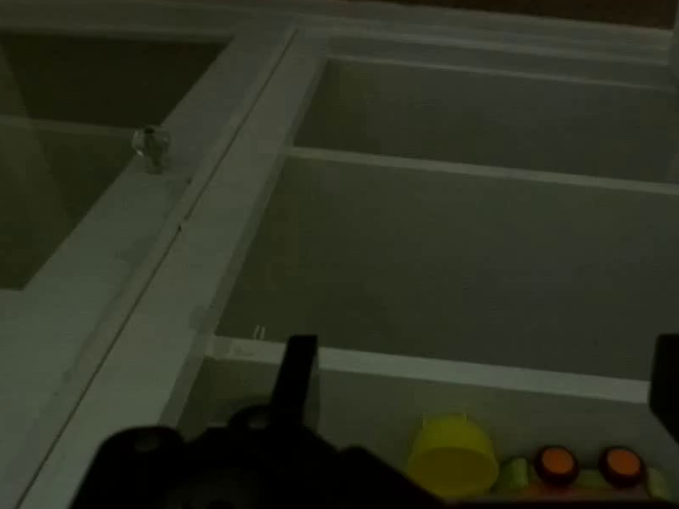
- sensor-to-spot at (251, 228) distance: 20 inches
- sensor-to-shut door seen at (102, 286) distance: 15 inches
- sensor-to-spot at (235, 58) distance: 30 inches
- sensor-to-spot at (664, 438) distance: 16 inches
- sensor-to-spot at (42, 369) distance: 13 inches
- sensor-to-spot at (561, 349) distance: 29 inches
